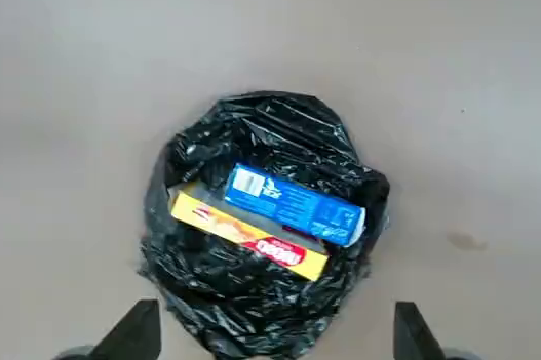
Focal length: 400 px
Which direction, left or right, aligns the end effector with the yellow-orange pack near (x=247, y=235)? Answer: left
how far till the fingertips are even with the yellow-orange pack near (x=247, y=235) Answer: 324 millimetres
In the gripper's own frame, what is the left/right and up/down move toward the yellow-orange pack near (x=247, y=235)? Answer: 61 millimetres to the left / 60 millimetres down
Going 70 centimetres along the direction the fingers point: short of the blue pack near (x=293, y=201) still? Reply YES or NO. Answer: NO
